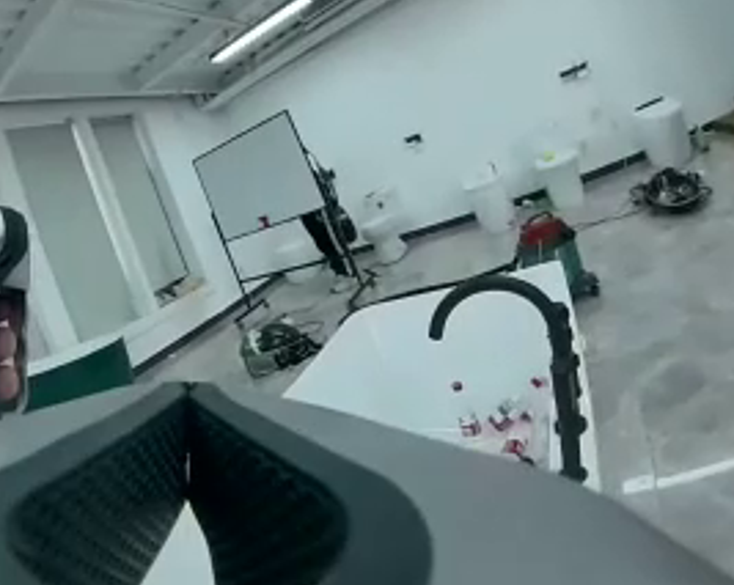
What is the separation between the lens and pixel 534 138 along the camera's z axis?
416.8 cm

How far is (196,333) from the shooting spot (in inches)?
165.52

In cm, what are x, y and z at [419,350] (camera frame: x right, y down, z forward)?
(17.9, 19.7, 153.5)

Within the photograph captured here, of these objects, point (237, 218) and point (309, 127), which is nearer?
point (237, 218)

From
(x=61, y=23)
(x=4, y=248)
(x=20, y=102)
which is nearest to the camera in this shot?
(x=4, y=248)

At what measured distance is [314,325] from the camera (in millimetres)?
3562

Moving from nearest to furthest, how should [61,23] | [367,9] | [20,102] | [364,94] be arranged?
[61,23] < [20,102] < [367,9] < [364,94]

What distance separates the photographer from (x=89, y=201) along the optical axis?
3.34 metres

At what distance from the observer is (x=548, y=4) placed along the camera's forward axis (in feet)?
12.31

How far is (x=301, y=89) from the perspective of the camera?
4752 mm

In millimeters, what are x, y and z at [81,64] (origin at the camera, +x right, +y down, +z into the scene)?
(-2527, -2055, 2777)

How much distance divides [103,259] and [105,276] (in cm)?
16.7

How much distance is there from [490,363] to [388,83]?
3937 mm

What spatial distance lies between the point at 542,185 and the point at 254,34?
10.971 feet

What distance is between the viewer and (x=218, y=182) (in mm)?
3803

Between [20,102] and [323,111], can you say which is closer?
[20,102]

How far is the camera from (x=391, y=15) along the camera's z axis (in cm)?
414.2

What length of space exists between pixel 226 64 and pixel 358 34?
1.66 meters

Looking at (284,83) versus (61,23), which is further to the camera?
(284,83)

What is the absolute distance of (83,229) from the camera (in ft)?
10.73

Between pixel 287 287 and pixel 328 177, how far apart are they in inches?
55.26

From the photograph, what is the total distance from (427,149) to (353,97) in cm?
105.6

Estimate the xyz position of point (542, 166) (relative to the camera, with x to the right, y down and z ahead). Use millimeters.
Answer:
(1692, -1086, 3951)
